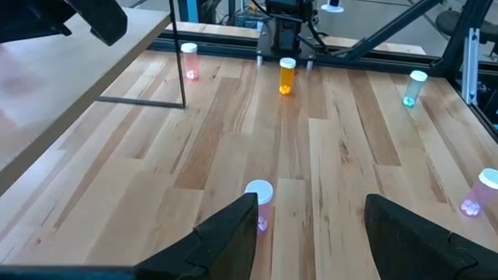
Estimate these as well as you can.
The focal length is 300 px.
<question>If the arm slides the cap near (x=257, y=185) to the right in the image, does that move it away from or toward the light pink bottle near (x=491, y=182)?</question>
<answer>Toward</answer>
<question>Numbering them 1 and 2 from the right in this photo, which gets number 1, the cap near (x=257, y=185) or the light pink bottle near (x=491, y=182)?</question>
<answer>The light pink bottle</answer>
